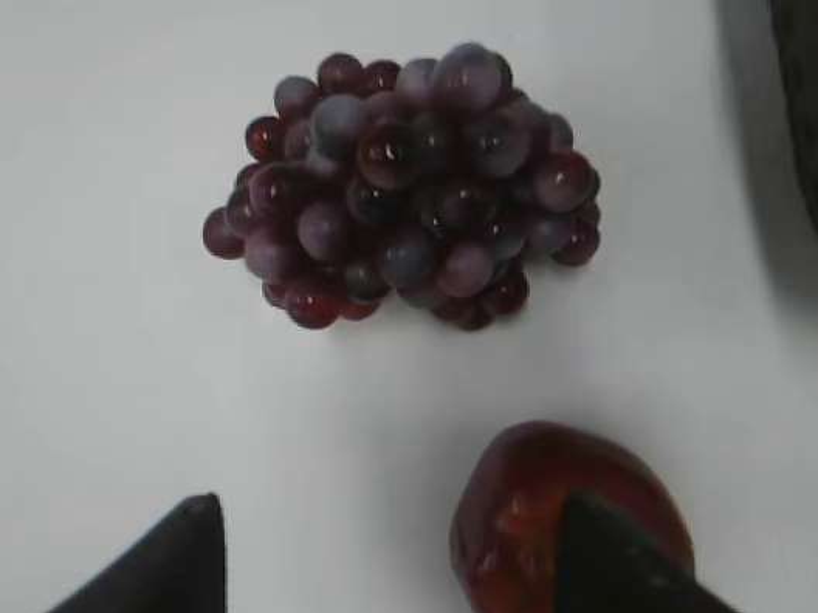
Q1. Turn the image upside down: which of the dark red apple or the grape at (222, 240) would now appear higher?
(1) the dark red apple
(2) the grape
A1. 1

Q2. Would the centre of the photo get closer to the grape at (222, 240) if the grape at (222, 240) were nudged slightly leftward?
(1) yes
(2) no
A2. 2

Q3. Nudge the grape at (222, 240) a little rightward in the picture: are the dark red apple and the grape at (222, 240) then closer together or further apart?
(1) closer together
(2) further apart
A3. 1

Q4. Using screen coordinates where y increases downward, is the dy needed to move a cursor from the grape at (222, 240) to the dark red apple negative or positive?
(1) negative
(2) positive
A4. 2

